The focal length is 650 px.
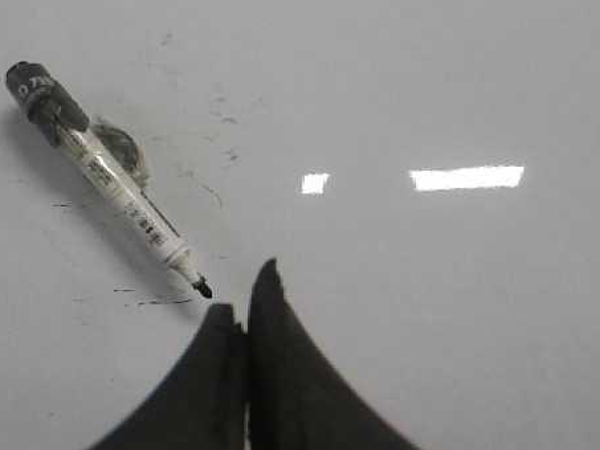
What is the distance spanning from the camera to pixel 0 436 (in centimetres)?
30.3

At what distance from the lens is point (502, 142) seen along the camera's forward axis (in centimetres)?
32.7

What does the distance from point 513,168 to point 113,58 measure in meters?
0.204

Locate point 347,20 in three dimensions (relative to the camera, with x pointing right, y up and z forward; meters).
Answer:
(0.024, 0.101, 0.322)

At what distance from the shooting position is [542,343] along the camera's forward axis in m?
0.325

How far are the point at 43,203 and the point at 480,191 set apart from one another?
21.4cm

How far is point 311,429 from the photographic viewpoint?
0.256 ft

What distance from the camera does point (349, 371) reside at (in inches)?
12.52

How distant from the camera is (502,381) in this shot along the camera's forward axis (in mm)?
323

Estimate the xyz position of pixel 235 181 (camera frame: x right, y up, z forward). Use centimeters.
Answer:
(-3.2, 2.1, 31.8)

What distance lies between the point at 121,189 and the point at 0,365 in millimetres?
105

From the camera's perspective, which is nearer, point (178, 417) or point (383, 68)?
point (178, 417)

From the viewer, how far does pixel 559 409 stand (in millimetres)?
324

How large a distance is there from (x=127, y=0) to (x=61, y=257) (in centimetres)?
13.1

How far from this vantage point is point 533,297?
1.067 ft

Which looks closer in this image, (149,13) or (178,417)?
(178,417)

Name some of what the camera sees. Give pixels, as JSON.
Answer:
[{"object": "uncapped black-tipped clear marker", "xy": [103, 172]}]

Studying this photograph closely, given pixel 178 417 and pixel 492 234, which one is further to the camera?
pixel 492 234
